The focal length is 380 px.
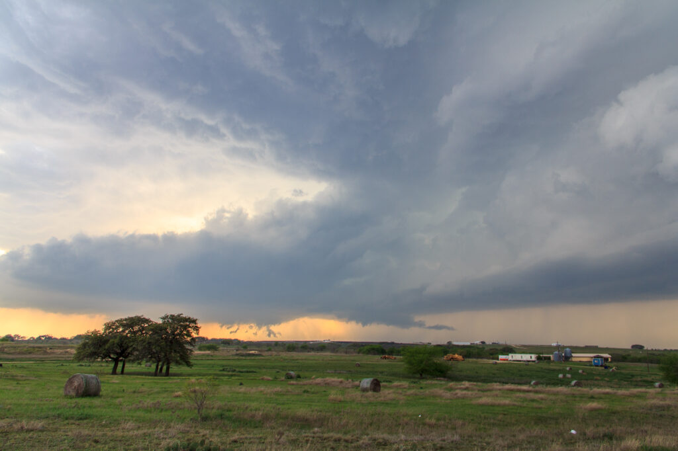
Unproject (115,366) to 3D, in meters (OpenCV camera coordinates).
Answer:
(-33.84, 21.41, 57.28)

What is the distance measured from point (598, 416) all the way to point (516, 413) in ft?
19.3

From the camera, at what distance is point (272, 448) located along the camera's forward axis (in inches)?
586

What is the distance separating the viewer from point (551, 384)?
199 feet

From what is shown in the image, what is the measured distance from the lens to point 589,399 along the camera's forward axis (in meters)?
39.4

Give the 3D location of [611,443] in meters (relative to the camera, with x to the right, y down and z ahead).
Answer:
(13.27, 10.63, 18.42)

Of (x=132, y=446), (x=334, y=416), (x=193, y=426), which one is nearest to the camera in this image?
(x=132, y=446)

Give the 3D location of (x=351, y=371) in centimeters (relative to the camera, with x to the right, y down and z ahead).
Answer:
(261, 2966, 7650)

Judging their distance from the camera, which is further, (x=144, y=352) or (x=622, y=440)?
(x=144, y=352)

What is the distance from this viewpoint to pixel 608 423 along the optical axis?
80.3 feet

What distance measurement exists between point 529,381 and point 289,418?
58032 millimetres

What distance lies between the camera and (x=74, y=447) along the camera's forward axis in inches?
574

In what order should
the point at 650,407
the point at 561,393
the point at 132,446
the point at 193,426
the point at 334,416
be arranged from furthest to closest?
the point at 561,393 > the point at 650,407 > the point at 334,416 > the point at 193,426 > the point at 132,446

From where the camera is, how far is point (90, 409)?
75.2 ft

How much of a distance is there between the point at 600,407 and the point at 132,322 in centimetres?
6346

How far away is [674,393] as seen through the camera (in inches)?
1890

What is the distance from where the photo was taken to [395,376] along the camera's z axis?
230ft

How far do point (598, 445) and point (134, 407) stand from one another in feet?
85.1

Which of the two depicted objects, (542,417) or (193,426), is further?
(542,417)

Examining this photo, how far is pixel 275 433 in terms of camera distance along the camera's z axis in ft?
59.6

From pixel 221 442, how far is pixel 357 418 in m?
9.68

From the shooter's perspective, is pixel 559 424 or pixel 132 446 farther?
pixel 559 424

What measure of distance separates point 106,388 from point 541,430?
1391 inches
